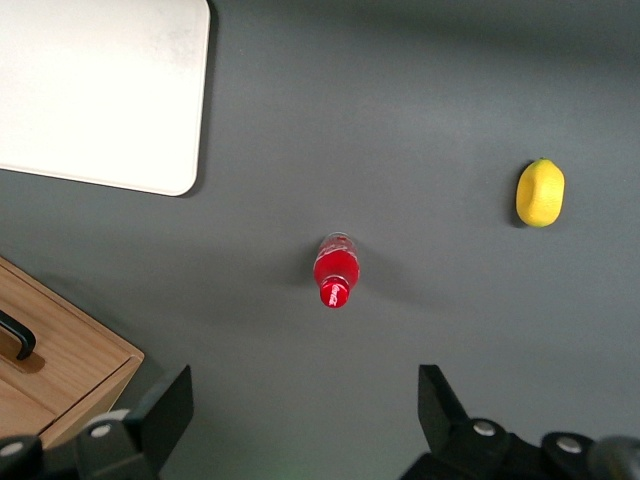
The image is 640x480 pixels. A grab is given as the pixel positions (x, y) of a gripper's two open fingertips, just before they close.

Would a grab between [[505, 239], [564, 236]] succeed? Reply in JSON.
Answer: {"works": false, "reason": "misses"}

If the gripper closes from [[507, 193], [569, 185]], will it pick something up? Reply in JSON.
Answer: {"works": true}

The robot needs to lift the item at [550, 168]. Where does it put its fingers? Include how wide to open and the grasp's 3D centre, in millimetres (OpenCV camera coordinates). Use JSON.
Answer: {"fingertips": [[505, 194], [569, 192]], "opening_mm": 82, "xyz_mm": [276, -61, 496]}

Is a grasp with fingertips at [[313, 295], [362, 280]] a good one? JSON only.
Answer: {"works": true}

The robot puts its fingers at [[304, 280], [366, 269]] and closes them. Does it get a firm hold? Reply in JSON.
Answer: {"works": true}

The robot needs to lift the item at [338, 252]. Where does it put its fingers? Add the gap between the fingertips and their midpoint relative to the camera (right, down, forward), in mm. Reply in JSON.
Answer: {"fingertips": [[310, 277], [361, 281]], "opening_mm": 53, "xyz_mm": [11, 39, 392]}

